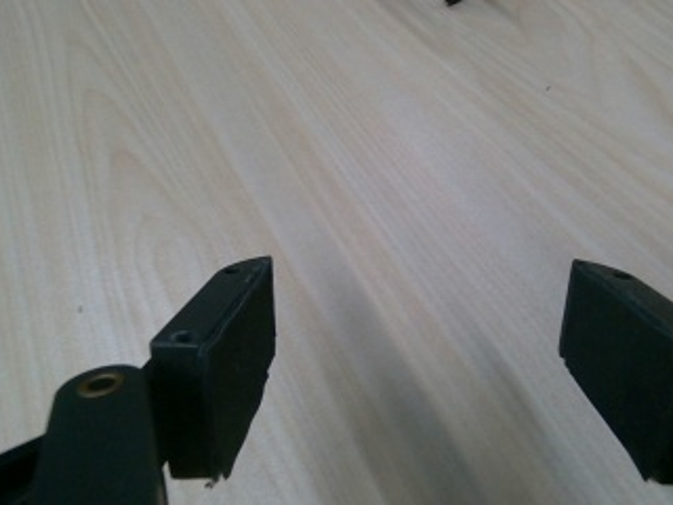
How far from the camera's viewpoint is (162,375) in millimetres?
68

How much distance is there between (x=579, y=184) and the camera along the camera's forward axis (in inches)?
5.83

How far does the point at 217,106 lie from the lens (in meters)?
0.191

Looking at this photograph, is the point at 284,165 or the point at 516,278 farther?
the point at 284,165

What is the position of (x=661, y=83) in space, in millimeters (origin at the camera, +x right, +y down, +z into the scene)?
(122, -64, 161)

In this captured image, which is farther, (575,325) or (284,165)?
(284,165)

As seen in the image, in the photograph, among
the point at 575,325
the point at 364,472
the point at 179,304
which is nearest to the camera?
the point at 575,325

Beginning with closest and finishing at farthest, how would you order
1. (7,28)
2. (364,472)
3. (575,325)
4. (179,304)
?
1. (575,325)
2. (364,472)
3. (179,304)
4. (7,28)

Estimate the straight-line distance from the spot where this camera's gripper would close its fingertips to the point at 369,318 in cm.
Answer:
3.3

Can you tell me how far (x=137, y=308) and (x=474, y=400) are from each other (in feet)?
0.361

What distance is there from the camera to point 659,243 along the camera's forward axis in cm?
13.4

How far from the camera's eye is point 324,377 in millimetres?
134

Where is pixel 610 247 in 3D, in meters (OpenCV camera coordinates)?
(0.086, -0.002, 0.136)

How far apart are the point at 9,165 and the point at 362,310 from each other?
15.8cm

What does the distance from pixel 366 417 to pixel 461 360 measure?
1.23 inches

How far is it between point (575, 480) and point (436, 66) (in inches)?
6.00

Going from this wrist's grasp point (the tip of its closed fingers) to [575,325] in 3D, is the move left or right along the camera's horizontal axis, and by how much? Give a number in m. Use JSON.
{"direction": "right", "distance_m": 0.031}

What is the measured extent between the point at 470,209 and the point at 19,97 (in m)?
0.201

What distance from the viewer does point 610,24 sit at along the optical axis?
0.582ft

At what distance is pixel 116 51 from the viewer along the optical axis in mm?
217

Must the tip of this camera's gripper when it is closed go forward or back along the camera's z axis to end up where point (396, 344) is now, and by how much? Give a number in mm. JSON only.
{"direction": "forward", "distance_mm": 24}

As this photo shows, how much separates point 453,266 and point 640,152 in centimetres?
7.9

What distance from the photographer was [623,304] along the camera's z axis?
7.5 cm

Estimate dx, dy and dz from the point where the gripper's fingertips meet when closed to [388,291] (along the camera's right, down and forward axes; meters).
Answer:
(-0.002, 0.006, 0.031)

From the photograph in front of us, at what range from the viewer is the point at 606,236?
0.138m

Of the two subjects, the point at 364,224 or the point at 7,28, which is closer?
the point at 364,224

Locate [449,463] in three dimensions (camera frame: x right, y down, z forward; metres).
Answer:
(0.030, 0.056, 0.118)
